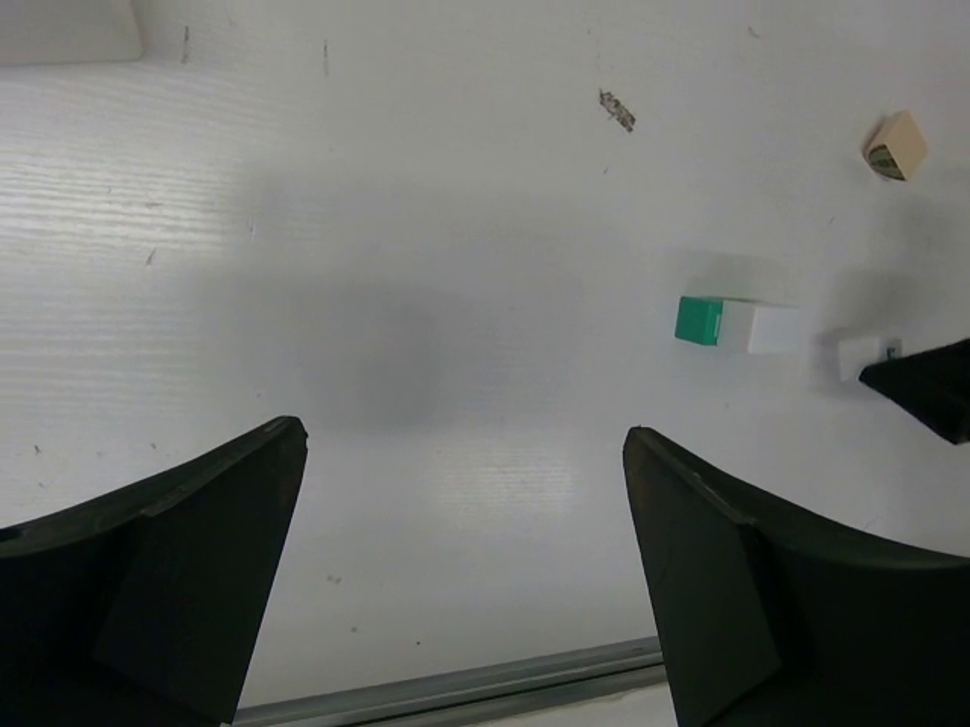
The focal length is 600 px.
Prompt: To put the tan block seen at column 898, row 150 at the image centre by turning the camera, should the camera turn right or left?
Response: right

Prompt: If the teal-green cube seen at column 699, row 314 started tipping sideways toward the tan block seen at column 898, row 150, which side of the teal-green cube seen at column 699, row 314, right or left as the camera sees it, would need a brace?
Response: right

